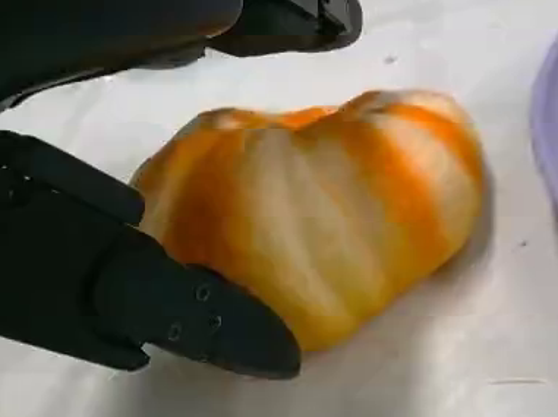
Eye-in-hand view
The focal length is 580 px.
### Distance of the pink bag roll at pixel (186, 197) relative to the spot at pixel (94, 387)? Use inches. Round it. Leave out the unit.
not visible

### Looking at this photo, what's the depth of the bread roll at pixel (327, 204)? Use inches. Round it. Leave out the unit.
6

